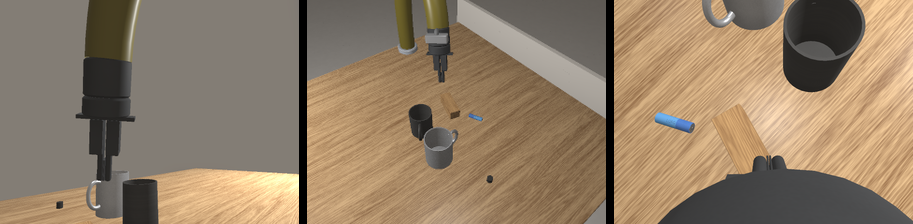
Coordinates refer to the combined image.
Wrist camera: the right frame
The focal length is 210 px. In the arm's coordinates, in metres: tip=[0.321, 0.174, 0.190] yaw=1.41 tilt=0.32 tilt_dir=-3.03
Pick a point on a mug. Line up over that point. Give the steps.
Mug: pixel (820, 40)
Spot straight below the gripper: (774, 163)
Gap right in the picture ≈ 0.066 m
Gap up in the picture ≈ 0.159 m
Picture right, in the arm's axes = (cos(yaw), sin(yaw)) = (cos(1.41), sin(1.41)) = (0.160, 0.987)
Picture up, in the arm's axes = (-sin(yaw), cos(yaw)) = (-0.987, 0.160)
Move = gap right * picture right + gap up * picture up = 0.066 * (0.160, 0.987) + 0.159 * (-0.987, 0.160) = (-0.146, 0.091) m
Target = tip + move = (0.321, 0.174) + (-0.146, 0.091) = (0.175, 0.265) m
Length of the move = sqrt((-0.146)^2 + 0.091^2) = 0.172 m
Lined up before the move (within 0.02 m)? 0.172 >= 0.02, so no
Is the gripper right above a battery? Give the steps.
Battery: pixel (674, 123)
Spot straight below the gripper: (774, 163)
Gap right in the picture ≈ -0.125 m
Gap up in the picture ≈ 0.053 m
Picture right, in the arm's axes = (cos(yaw), sin(yaw)) = (cos(1.41), sin(1.41)) = (0.160, 0.987)
Picture up, in the arm's axes = (-sin(yaw), cos(yaw)) = (-0.987, 0.160)
Move = gap right * picture right + gap up * picture up = -0.125 * (0.160, 0.987) + 0.053 * (-0.987, 0.160) = (-0.072, -0.115) m
Target = tip + move = (0.321, 0.174) + (-0.072, -0.115) = (0.249, 0.059) m
Length of the move = sqrt((-0.072)^2 + (-0.115)^2) = 0.136 m
Lined up (within 0.02 m)? 0.136 >= 0.02, so no
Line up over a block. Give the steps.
Block: pixel (739, 138)
Spot straight below the gripper: (774, 163)
Gap right in the picture ≈ -0.036 m
Gap up in the picture ≈ 0.029 m
Picture right, in the arm's axes = (cos(yaw), sin(yaw)) = (cos(1.41), sin(1.41)) = (0.160, 0.987)
Picture up, in the arm's axes = (-sin(yaw), cos(yaw)) = (-0.987, 0.160)
Move = gap right * picture right + gap up * picture up = -0.036 * (0.160, 0.987) + 0.029 * (-0.987, 0.160) = (-0.034, -0.031) m
Target = tip + move = (0.321, 0.174) + (-0.034, -0.031) = (0.287, 0.143) m
Length of the move = sqrt((-0.034)^2 + (-0.031)^2) = 0.046 m
Lined up before the move (within 0.02 m)? 0.046 >= 0.02, so no
